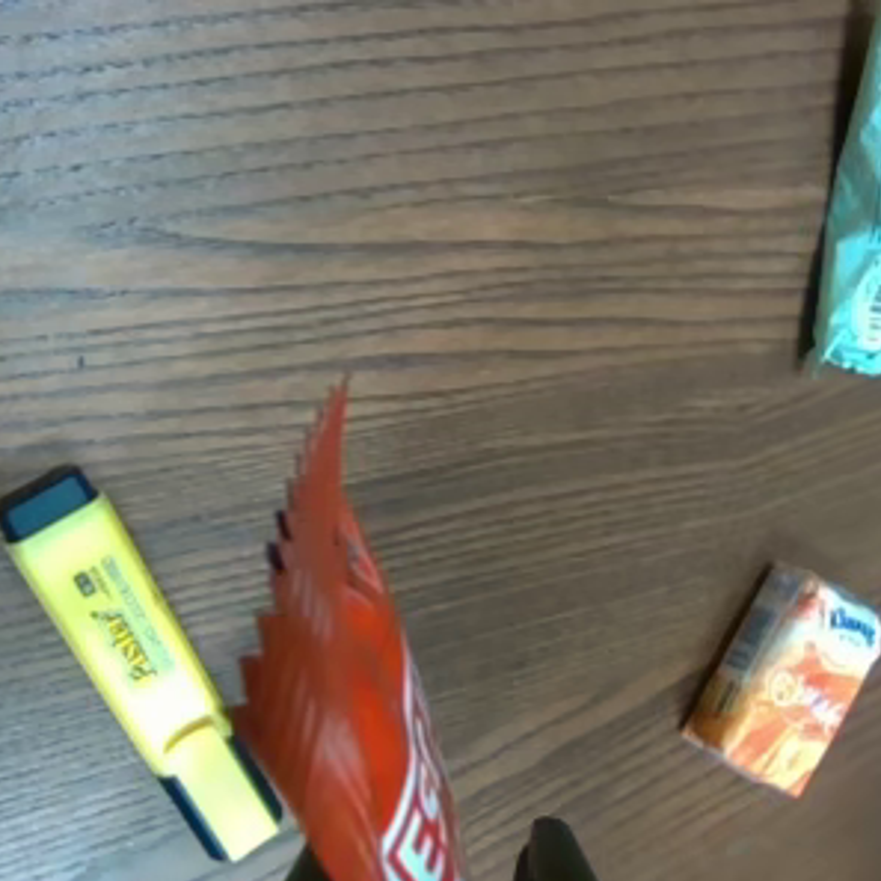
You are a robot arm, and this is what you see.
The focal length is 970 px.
Q1. Ignore everything else; how wide is the yellow highlighter at x=72, y=550? Give it in centimetres.
A1. 2.4 cm.

Q2. Measure the straight-line distance from the snack bag at x=336, y=722 to the yellow highlighter at x=72, y=550. Give it in centimetres.
A2. 18.1 cm.

